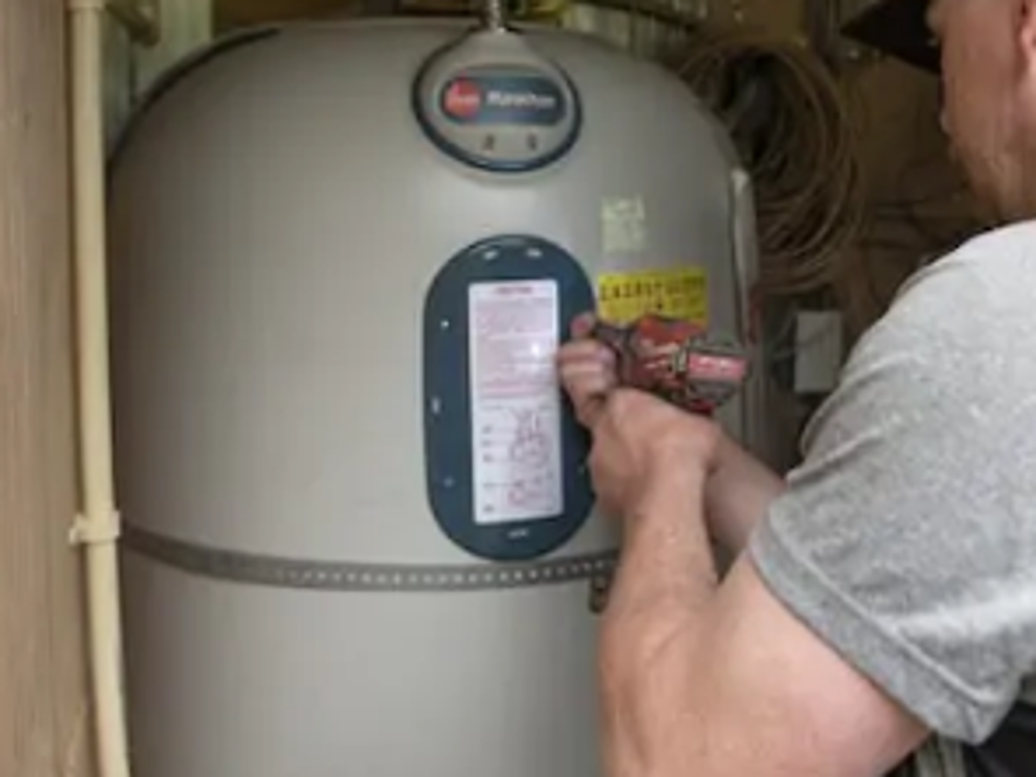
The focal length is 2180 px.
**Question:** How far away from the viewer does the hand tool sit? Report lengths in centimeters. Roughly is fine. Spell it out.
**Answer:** one hundred sixty-seven centimetres

